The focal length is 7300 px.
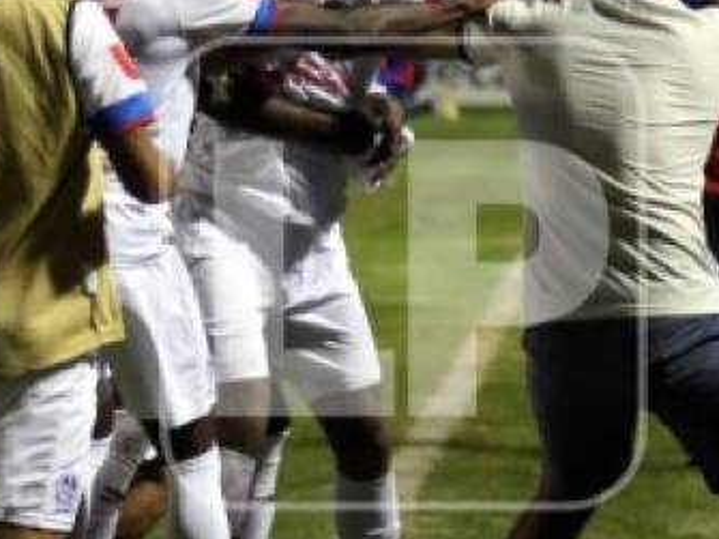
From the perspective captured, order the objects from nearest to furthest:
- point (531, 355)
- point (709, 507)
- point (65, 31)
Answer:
point (65, 31) → point (531, 355) → point (709, 507)

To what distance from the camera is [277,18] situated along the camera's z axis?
691 inches

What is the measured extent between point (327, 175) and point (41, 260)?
14.9 feet

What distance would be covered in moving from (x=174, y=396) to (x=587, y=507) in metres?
1.36

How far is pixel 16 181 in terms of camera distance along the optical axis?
1588 cm

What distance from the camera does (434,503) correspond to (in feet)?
91.1

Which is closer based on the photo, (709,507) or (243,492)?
(243,492)

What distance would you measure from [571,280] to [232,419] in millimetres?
1930

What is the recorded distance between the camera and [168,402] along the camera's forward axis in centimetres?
1814

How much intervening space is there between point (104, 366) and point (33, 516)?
3070 mm

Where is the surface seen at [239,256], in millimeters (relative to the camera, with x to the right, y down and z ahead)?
(-332, -36, 20125)

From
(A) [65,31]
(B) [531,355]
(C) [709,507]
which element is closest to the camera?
(A) [65,31]

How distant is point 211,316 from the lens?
19.9m

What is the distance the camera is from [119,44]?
15.8 meters

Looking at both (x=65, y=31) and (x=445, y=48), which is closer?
(x=65, y=31)

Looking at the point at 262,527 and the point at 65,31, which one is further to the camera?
the point at 262,527

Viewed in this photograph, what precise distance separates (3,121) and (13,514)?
2.81 ft

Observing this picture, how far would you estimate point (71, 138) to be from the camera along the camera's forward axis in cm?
1590

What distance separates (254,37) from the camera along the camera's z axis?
18.2 metres

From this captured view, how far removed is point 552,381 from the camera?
1862cm

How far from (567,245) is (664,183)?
31cm

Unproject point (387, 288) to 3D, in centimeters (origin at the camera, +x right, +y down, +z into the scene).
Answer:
(17, 12, 4419)

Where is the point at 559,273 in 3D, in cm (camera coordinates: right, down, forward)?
(51, 1, 1847)
